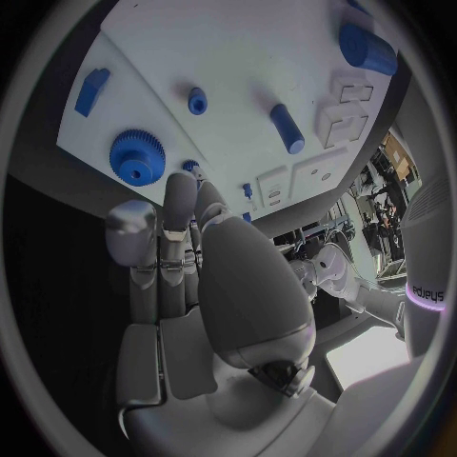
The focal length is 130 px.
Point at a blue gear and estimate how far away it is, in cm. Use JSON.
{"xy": [137, 157], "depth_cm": 9.5}
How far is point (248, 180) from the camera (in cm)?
19.8
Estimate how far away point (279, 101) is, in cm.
8.4
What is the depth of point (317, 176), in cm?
20.6
